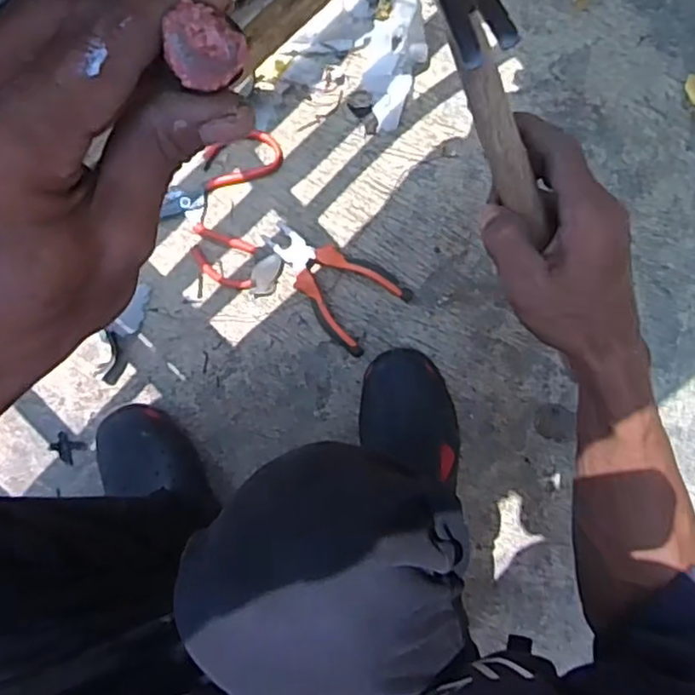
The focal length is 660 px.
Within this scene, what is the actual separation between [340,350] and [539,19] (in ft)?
1.27

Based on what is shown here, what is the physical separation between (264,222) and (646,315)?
410 mm

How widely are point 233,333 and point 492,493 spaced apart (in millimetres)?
325

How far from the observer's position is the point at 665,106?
66.6 cm

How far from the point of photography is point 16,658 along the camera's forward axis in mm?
328

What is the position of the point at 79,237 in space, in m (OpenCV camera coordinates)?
(-0.078, -0.032, 0.192)

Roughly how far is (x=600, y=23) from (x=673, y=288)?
0.909 ft

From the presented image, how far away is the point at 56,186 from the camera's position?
0.18 m

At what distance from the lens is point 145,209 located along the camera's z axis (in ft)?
0.68

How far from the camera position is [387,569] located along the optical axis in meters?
0.28

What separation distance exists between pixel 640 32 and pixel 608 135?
103 mm

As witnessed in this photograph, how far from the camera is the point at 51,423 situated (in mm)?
683

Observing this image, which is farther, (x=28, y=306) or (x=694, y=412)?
(x=694, y=412)

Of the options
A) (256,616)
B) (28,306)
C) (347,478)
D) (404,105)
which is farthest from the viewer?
(404,105)

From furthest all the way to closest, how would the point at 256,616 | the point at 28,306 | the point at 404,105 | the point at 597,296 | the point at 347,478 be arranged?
the point at 404,105 > the point at 597,296 > the point at 347,478 > the point at 256,616 > the point at 28,306

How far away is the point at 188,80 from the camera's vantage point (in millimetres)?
179

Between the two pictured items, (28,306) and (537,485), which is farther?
(537,485)

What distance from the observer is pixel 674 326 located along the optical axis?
69.2 cm

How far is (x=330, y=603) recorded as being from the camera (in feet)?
0.90

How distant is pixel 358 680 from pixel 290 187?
1.628 ft

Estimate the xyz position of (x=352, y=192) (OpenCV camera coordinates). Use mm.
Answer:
(5, -159, 672)

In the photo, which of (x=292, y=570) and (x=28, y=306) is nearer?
(x=28, y=306)

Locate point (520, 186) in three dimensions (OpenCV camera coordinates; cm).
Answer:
(9.6, -8.9, 36.3)
